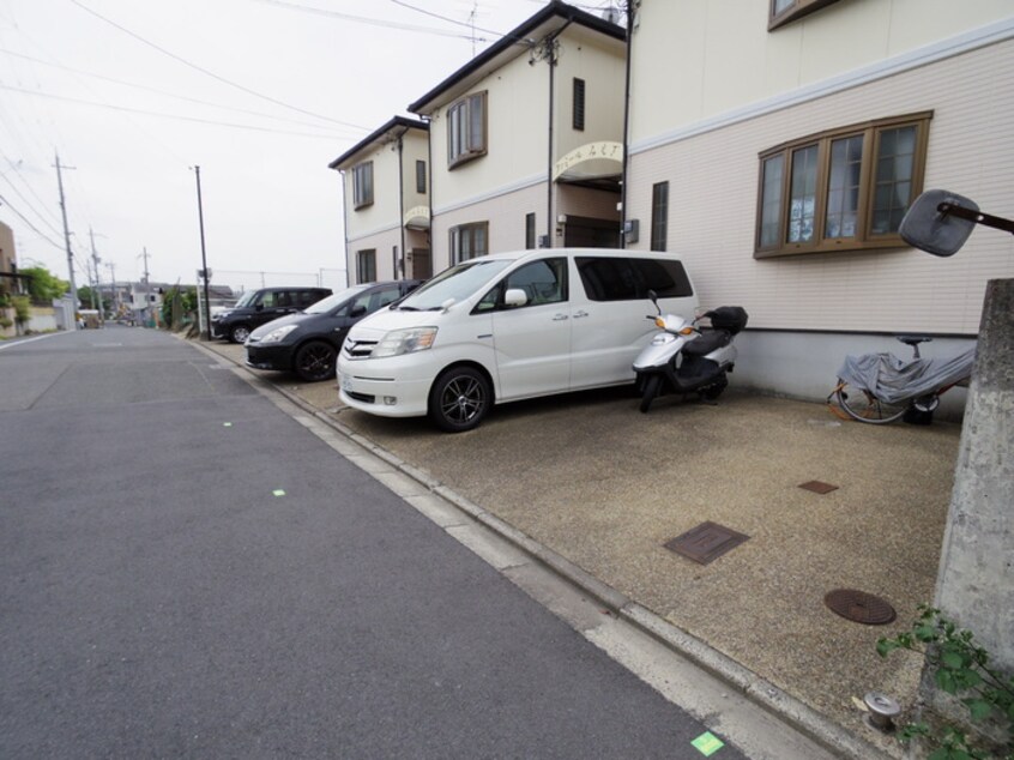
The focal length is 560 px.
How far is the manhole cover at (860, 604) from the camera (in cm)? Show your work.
Edge pixels: (824, 596), (896, 618)
Physical size ≈ 36.1 cm
Size in the image = √((896 - 824)² + (618 - 596)²) = 75 px
Depth = focal length × physical size / size in the image = 560 × 36.1 / 75 = 269.5 cm
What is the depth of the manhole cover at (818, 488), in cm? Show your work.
Edge pixels: (798, 485), (838, 488)
Physical size ≈ 30.0 cm
Size in the image = √((838 - 798)² + (488 - 485)²) = 40 px
Depth = focal length × physical size / size in the image = 560 × 30.0 / 40 = 420.0 cm
